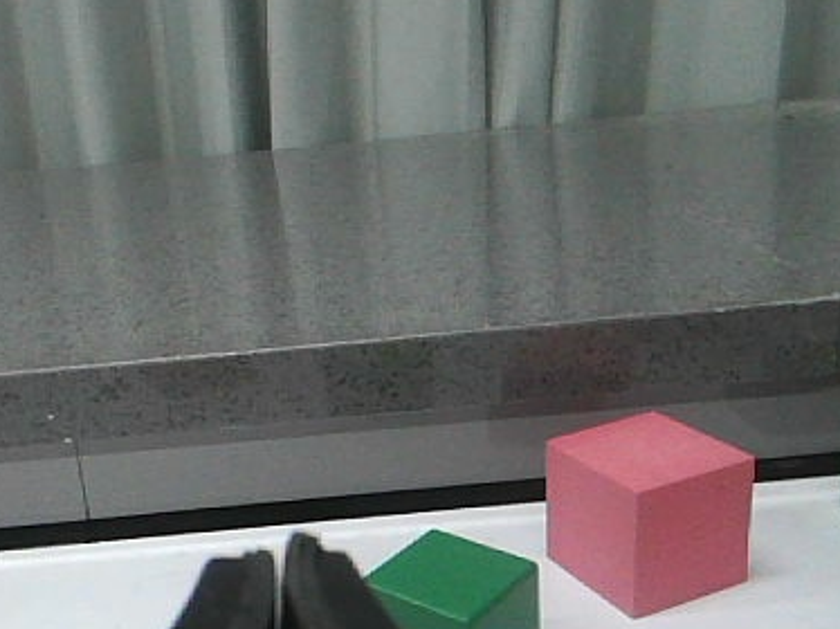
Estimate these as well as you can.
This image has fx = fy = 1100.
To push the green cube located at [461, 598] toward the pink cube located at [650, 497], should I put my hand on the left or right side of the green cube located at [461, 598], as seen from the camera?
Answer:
left
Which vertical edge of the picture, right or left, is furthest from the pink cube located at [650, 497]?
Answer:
left
